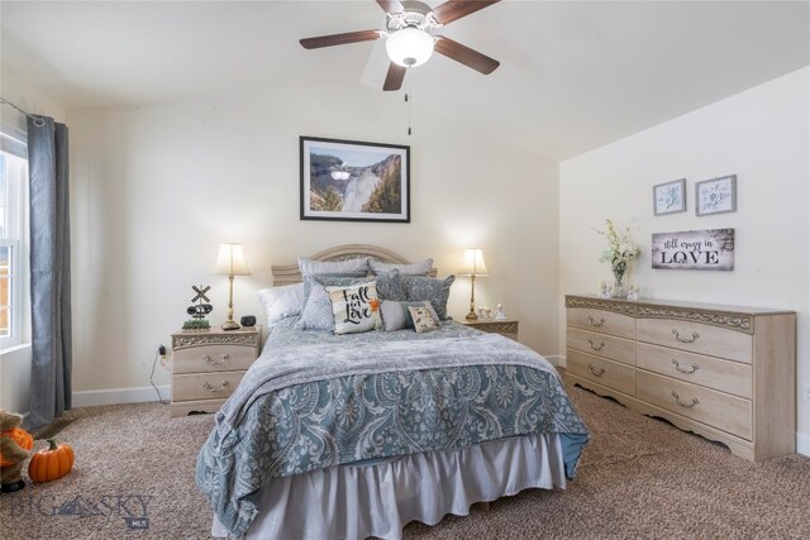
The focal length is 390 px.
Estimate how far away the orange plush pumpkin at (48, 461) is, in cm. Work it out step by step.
Edge pixels: (29, 461), (74, 461)
True size: about 23.9 cm
Size in pixels = 74 - 29 = 45 px
Distance = focal length * true size / size in pixels = 390 * 23.9 / 45 = 207.1 cm
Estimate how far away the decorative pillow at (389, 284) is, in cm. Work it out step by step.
Edge pixels: (376, 284), (404, 284)
True size: about 21.9 cm
Size in pixels = 404 - 376 = 28 px
Distance = focal length * true size / size in pixels = 390 * 21.9 / 28 = 305.0 cm
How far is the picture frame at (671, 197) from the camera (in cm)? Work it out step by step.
Edge pixels: (669, 181), (669, 214)
True size: about 27.0 cm
Size in pixels = 214 - 181 = 33 px
Distance = focal length * true size / size in pixels = 390 * 27.0 / 33 = 319.1 cm
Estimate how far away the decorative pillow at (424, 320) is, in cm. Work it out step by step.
Edge pixels: (408, 306), (437, 328)
True size: about 25.4 cm
Size in pixels = sqrt((437 - 408)^2 + (328 - 306)^2) = 36 px
Distance = focal length * true size / size in pixels = 390 * 25.4 / 36 = 275.2 cm
